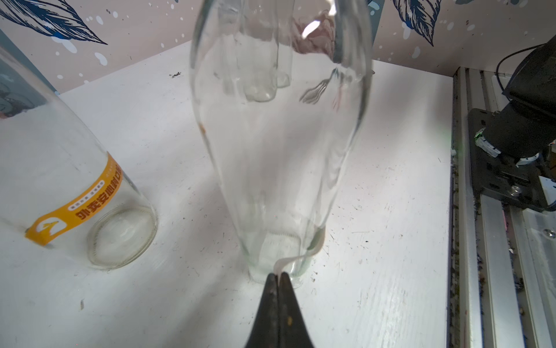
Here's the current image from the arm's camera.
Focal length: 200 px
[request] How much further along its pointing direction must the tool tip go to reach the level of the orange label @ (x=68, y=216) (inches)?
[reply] 1.7
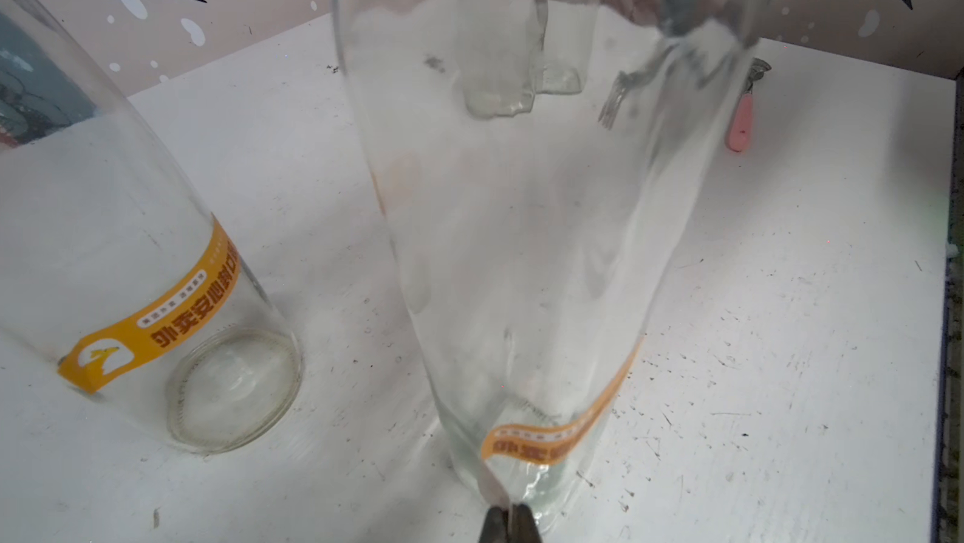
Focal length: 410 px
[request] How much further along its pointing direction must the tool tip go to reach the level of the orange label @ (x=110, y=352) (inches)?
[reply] 2.0
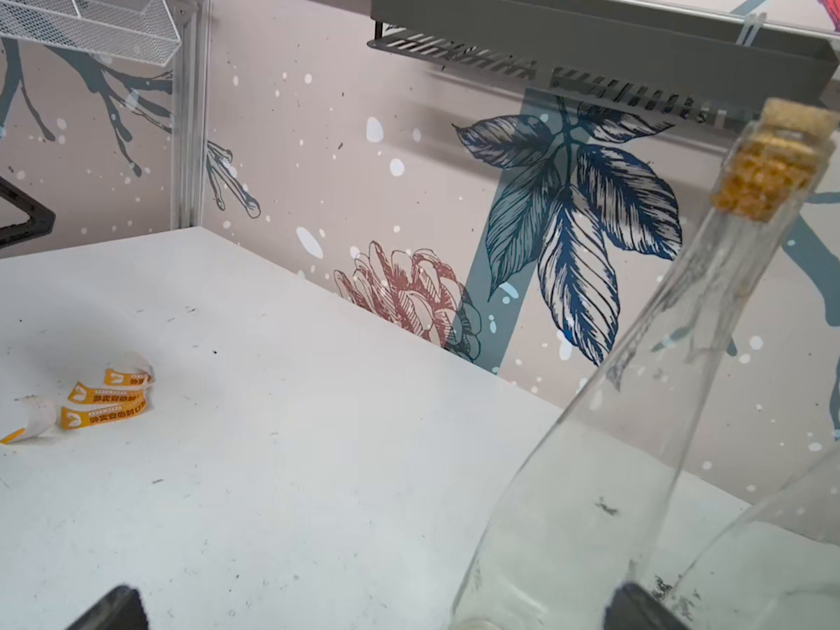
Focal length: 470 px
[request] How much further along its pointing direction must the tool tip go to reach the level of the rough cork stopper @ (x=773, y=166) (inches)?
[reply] 4.1
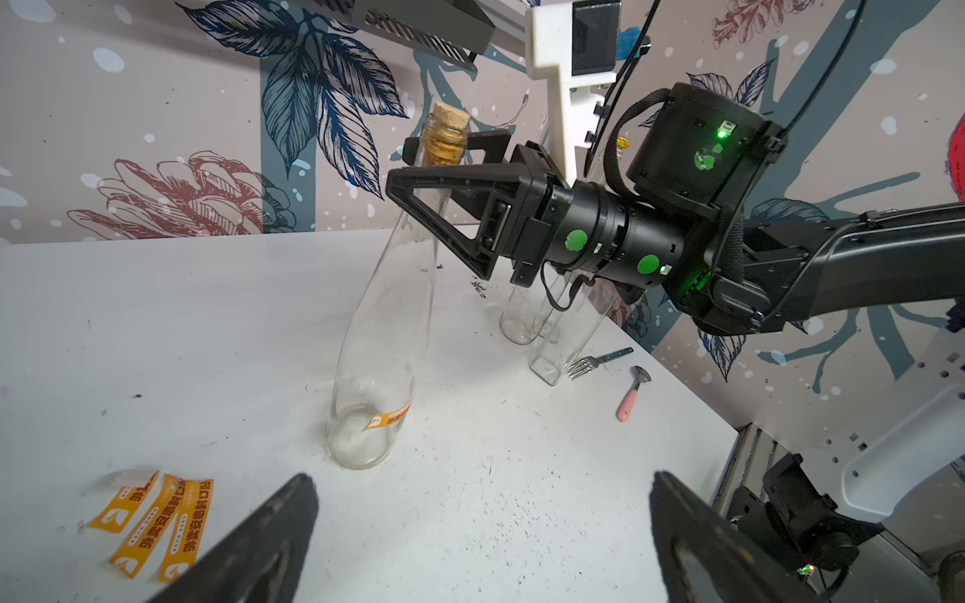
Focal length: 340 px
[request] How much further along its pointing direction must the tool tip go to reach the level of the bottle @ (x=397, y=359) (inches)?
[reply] 6.2
